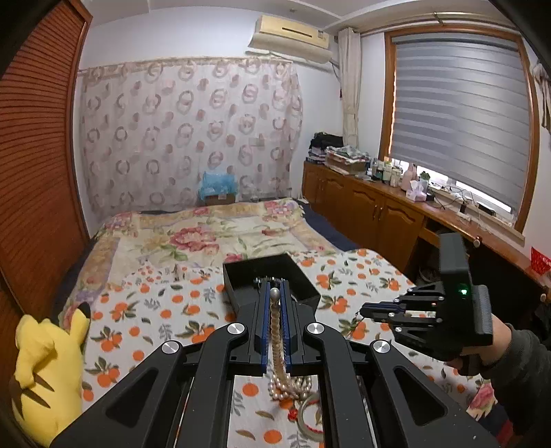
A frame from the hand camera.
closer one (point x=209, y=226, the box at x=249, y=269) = The box at x=249, y=269
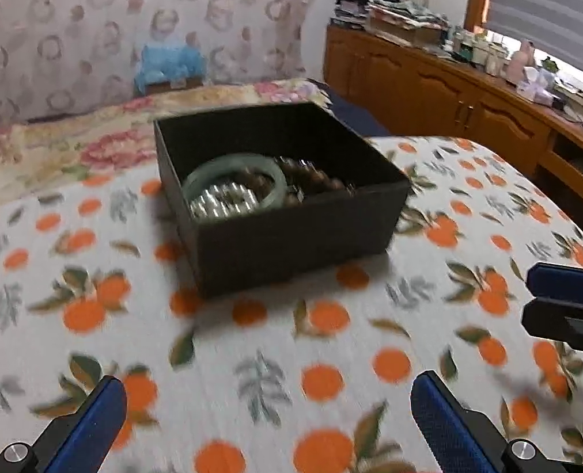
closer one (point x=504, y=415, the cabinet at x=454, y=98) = Point x=504, y=415
